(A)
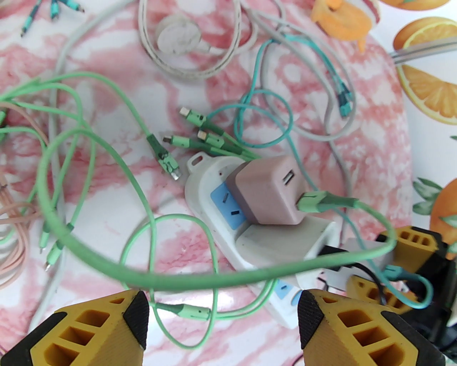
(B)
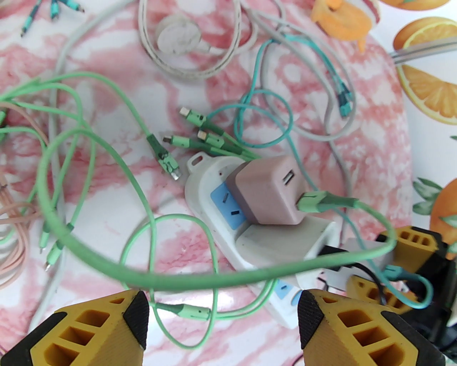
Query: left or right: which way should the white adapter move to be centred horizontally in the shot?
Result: left
